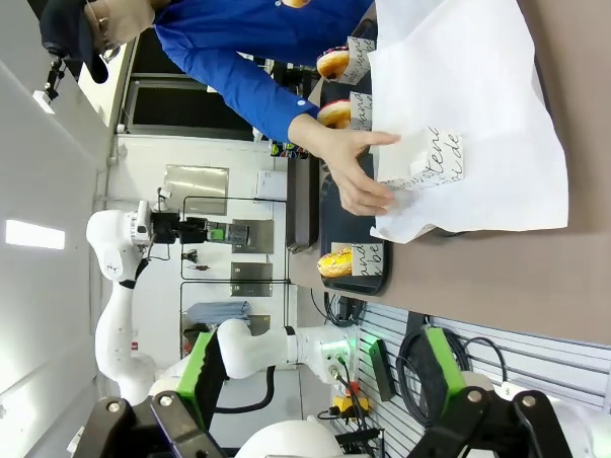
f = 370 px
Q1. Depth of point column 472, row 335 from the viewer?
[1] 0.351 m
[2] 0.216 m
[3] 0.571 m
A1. 3

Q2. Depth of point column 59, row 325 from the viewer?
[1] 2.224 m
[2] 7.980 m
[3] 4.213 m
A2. 1

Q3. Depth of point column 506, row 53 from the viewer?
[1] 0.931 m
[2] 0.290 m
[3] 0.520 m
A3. 2

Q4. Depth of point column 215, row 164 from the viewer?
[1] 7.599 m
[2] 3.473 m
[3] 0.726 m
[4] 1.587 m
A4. 2

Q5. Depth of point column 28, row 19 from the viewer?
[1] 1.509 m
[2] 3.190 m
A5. 1

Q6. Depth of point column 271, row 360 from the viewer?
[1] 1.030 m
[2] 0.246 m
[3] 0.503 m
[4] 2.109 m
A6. 1

